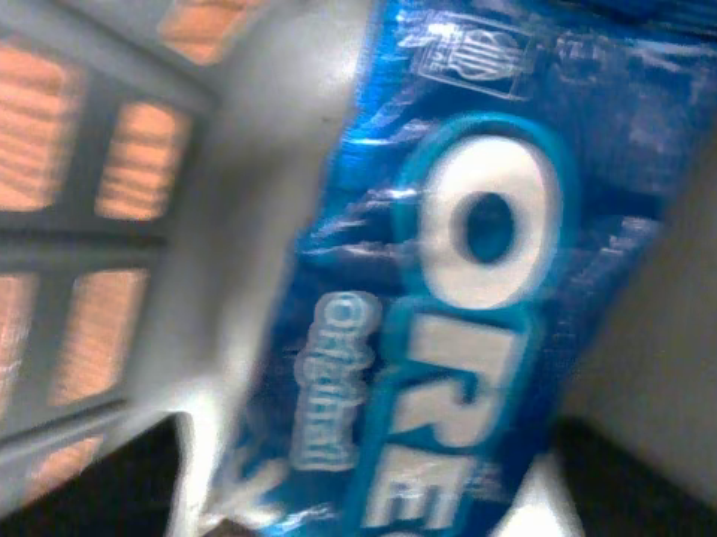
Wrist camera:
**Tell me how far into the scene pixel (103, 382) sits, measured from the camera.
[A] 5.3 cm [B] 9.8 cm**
[B] 9.8 cm

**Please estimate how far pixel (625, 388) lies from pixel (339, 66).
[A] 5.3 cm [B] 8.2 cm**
[B] 8.2 cm

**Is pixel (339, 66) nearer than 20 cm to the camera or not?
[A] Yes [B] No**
[A] Yes

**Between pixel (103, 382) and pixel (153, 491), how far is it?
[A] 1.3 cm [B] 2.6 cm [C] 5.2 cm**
[B] 2.6 cm

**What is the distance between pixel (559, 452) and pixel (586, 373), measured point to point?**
1.6 cm

